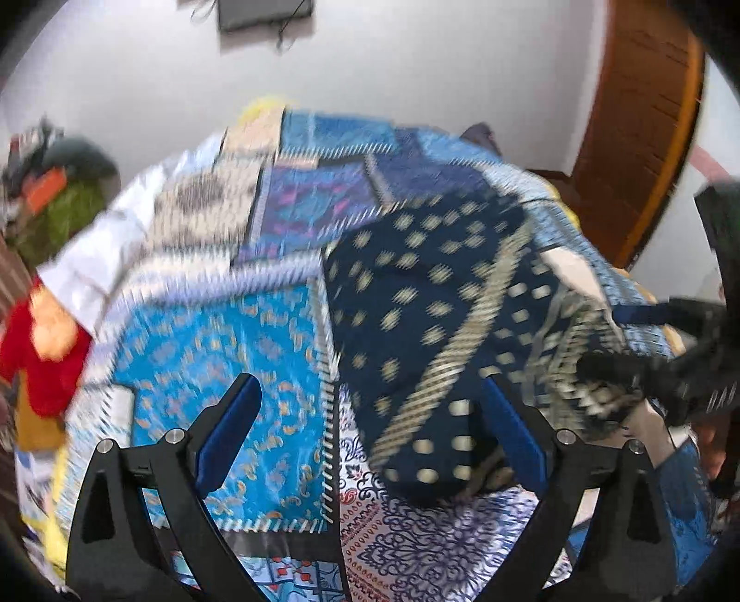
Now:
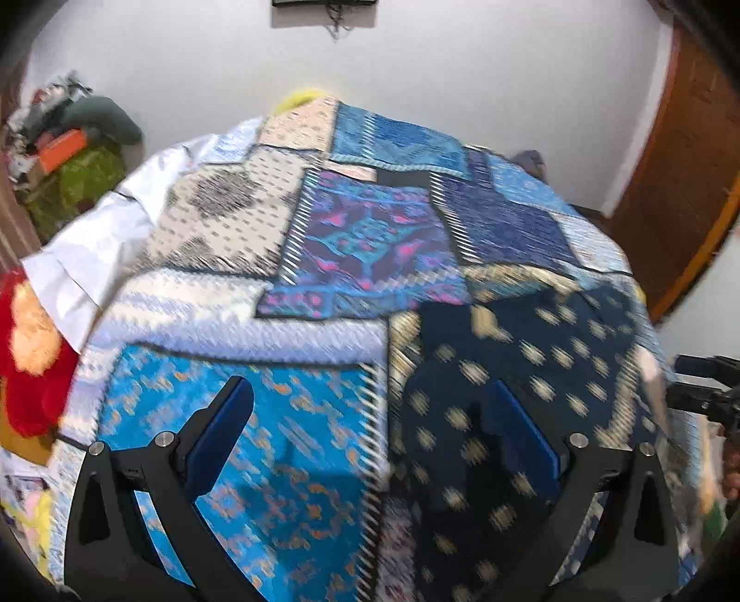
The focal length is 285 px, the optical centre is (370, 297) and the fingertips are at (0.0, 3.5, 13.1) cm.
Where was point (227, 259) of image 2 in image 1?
[207, 237]
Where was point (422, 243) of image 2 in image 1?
[352, 199]
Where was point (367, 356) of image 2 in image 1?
[311, 273]
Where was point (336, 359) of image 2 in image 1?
[289, 280]
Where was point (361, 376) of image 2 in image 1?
[309, 289]
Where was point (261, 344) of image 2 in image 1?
[235, 284]
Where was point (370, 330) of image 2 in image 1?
[313, 256]
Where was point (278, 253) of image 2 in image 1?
[245, 226]
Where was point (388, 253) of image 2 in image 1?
[328, 211]
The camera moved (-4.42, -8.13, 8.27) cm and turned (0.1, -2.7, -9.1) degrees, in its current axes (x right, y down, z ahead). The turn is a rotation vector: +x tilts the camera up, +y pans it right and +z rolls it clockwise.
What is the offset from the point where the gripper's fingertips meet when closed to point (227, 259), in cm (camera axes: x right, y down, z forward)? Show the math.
Match in image 1: (207, 237)
Lens distortion: too large to triangulate
Depth ≈ 29.9 cm
Right of the camera ≈ -16.7 cm
Down from the camera ≈ -4.5 cm
Offset = (right, down, depth) - fingertips = (-16.7, -4.5, 29.9) - (0.0, 3.5, 13.1) = (-16.7, -8.0, 16.8) cm
Between the fingers? no
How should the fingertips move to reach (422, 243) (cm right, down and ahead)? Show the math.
Match in image 1: (352, 199)
Lens distortion: too large to triangulate
Depth ≈ 31.7 cm
Right of the camera ≈ 5.9 cm
Down from the camera ≈ -6.2 cm
Offset = (right, down, depth) - fingertips = (5.9, -6.2, 31.7) - (0.0, 3.5, 13.1) = (5.9, -9.7, 18.6) cm
Between the fingers? no
